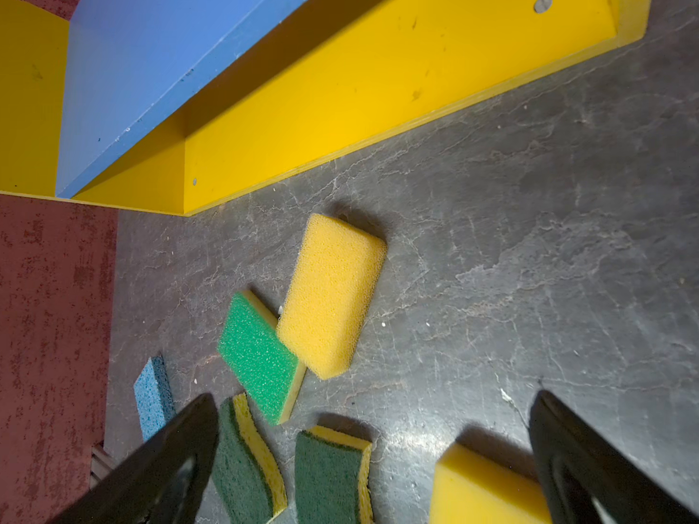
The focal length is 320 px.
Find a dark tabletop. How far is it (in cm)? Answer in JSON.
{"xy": [609, 249], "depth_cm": 17.3}
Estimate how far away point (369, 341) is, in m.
0.260
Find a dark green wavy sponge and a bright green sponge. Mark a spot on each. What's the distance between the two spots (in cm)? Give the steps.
Dark green wavy sponge: pixel (244, 461), depth ≈ 30.6 cm
Bright green sponge: pixel (260, 356), depth ≈ 30.9 cm
Difference across the image ≈ 9.4 cm
Depth difference = 30.9 - 30.6 = 0.3 cm
Total distance = √(difference across the image² + depth difference²) = √(9.4² + 0.3²) = 9.4 cm
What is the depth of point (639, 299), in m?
0.164
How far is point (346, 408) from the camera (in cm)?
26.9
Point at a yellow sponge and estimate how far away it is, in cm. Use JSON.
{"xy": [331, 293], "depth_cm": 25.5}
